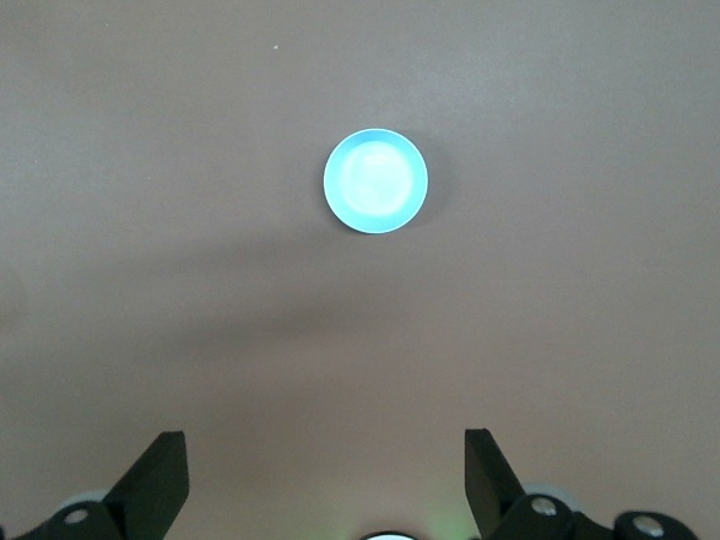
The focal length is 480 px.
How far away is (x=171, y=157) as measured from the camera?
0.592 metres

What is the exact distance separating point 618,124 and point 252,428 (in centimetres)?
61.9

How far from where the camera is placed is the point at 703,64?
1.778 ft

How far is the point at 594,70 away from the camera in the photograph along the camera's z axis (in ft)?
1.798

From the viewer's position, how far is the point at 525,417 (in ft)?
2.135

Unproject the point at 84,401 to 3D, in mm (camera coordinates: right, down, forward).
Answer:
(-394, 188, 672)

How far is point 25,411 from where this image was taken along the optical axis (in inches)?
26.71

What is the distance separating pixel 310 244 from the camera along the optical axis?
0.610m

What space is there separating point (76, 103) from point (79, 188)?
0.344 ft

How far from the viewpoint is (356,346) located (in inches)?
25.12

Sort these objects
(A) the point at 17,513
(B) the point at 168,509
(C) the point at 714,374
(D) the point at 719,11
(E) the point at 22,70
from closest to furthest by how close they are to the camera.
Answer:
(B) the point at 168,509
(D) the point at 719,11
(E) the point at 22,70
(C) the point at 714,374
(A) the point at 17,513

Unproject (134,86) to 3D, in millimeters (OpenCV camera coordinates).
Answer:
(-277, -226, 575)

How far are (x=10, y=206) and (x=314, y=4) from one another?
1.540 ft

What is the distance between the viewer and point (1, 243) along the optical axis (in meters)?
0.625

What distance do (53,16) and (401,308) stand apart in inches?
21.92

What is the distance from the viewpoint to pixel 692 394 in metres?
0.633

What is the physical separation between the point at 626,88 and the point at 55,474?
934 mm

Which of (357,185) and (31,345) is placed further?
(31,345)

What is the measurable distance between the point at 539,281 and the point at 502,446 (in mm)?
239

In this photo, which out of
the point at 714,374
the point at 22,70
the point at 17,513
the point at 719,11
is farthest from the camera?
the point at 17,513

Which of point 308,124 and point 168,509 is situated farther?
point 308,124

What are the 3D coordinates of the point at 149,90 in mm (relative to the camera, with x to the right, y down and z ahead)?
(-259, -221, 575)

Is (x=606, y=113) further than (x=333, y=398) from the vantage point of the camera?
No
